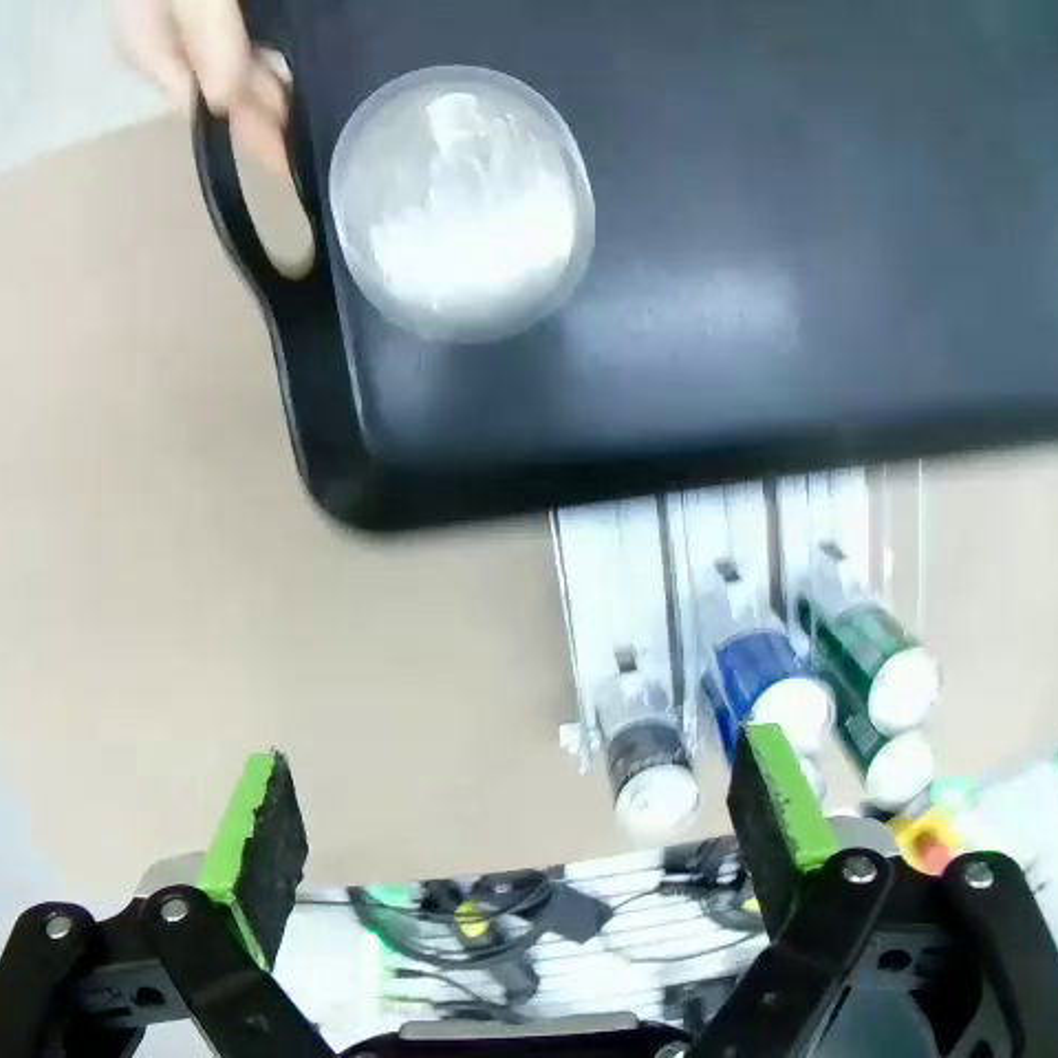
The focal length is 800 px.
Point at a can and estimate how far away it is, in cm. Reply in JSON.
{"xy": [642, 726], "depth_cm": 46.9}
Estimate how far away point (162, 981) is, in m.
0.093
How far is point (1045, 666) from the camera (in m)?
0.538
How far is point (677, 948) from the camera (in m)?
0.816
